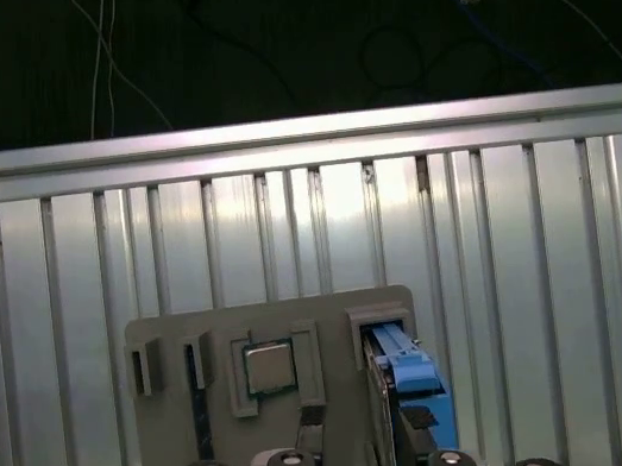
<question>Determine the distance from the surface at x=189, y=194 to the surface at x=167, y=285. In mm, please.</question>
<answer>70 mm</answer>
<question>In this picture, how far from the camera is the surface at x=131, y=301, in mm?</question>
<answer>352 mm</answer>
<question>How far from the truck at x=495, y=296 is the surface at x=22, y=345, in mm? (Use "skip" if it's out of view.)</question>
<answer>skip</answer>
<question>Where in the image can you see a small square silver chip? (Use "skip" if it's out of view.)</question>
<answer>x=269, y=370</answer>
